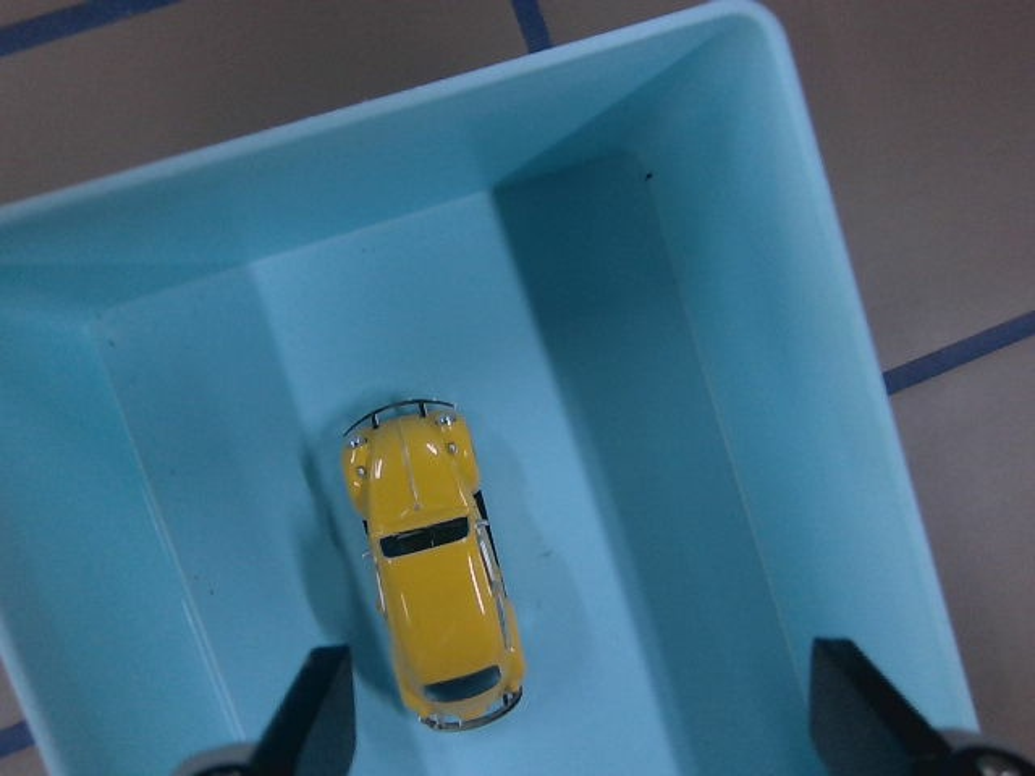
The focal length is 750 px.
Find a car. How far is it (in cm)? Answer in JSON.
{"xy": [408, 456], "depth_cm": 25.4}
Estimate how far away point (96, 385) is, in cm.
26.1
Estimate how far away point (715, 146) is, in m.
0.24
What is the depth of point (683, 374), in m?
0.30
